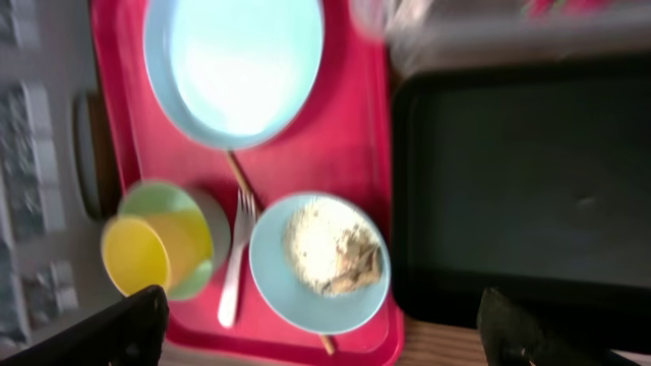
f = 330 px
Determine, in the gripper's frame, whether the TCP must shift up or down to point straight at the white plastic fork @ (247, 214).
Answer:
down
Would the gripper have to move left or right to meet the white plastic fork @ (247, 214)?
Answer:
left
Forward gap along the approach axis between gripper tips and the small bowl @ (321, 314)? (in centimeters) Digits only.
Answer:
15
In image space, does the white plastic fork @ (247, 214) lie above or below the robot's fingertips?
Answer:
above
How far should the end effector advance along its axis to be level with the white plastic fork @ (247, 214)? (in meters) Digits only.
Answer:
0.21
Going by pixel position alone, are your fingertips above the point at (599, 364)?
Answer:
yes
